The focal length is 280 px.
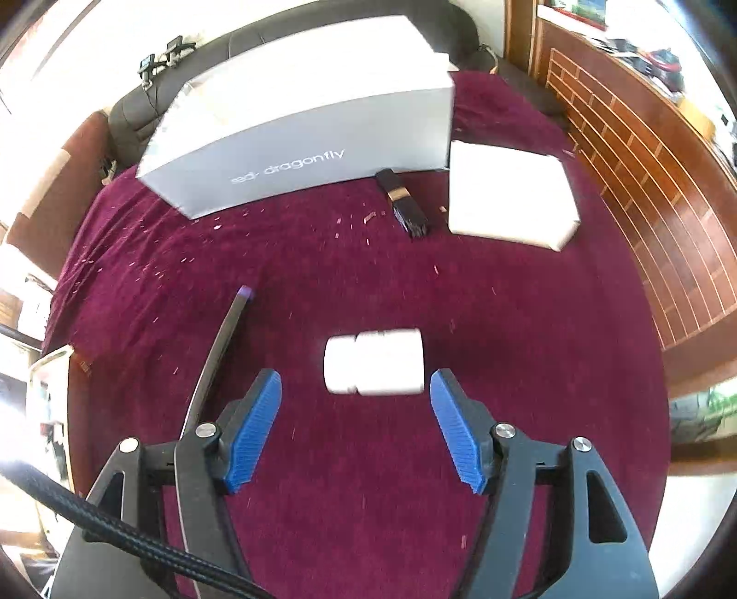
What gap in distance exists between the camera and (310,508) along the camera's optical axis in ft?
0.476

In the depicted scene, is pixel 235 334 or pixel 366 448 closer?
pixel 366 448

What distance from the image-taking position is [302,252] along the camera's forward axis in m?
0.219

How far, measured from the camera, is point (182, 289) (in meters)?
0.233

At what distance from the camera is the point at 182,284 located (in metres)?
0.235

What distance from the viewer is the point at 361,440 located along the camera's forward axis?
0.519 feet

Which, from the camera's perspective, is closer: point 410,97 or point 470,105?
point 410,97

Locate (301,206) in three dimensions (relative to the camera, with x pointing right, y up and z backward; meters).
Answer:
(-0.046, 0.085, -0.238)

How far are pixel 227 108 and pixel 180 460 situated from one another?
0.377 metres

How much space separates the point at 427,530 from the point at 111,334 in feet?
1.169

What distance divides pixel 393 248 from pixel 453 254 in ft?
0.144

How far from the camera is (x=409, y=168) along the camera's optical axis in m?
0.208

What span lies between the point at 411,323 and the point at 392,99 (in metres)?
0.144

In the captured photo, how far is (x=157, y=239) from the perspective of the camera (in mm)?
272

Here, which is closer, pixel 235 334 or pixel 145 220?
pixel 235 334

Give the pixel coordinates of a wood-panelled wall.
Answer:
(645, 193)

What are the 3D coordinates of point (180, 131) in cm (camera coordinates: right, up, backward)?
(-18.7, 18.5, -22.1)

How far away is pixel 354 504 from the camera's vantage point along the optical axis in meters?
0.142
